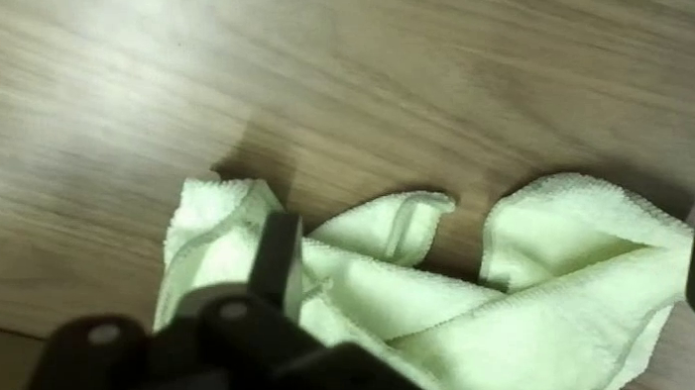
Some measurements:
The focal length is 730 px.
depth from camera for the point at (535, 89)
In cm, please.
about 33.2 centimeters
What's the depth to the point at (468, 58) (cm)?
about 32.8 centimeters
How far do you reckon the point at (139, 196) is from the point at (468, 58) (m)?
about 0.176 meters
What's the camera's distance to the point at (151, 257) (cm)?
about 38.1 centimeters
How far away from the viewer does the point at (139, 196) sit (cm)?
about 36.7 centimeters
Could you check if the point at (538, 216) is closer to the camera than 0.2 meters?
no
